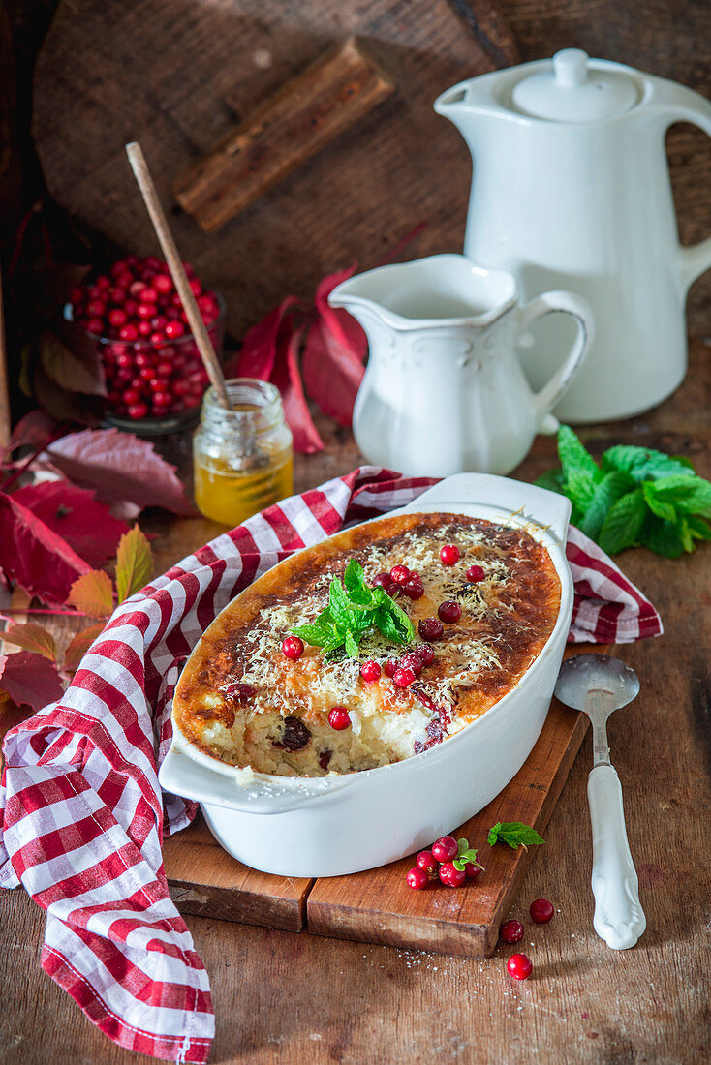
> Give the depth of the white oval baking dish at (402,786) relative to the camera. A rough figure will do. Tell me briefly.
Around 0.68 m.
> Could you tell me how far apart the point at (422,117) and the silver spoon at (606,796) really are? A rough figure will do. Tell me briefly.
That's roughly 0.49 m.
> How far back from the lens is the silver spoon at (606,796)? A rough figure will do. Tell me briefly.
Roughly 0.71 m from the viewpoint.
